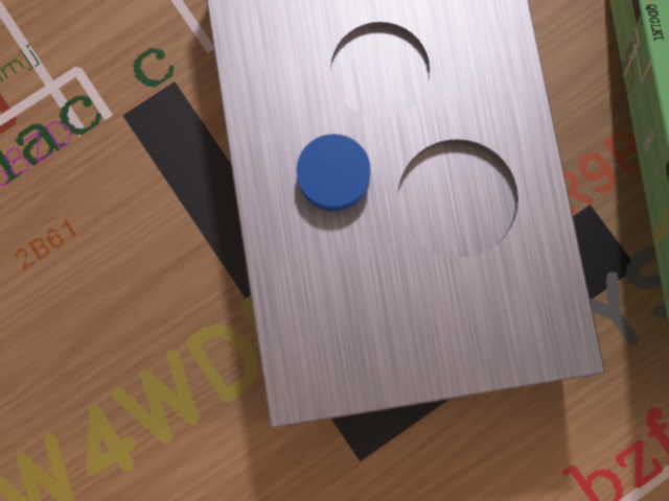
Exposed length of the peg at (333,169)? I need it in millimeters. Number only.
9
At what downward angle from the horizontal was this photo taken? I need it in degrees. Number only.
82
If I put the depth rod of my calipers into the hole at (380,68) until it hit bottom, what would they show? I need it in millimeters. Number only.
4
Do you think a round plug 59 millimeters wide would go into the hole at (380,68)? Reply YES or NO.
NO
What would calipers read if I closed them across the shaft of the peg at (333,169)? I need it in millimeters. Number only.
22
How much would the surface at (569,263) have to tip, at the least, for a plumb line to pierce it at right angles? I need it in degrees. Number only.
0
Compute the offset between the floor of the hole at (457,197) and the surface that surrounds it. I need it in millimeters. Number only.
5
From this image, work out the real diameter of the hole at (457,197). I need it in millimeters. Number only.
37
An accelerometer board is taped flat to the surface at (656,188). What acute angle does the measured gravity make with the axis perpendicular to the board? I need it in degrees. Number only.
90
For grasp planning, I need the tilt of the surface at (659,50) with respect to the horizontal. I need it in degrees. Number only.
21
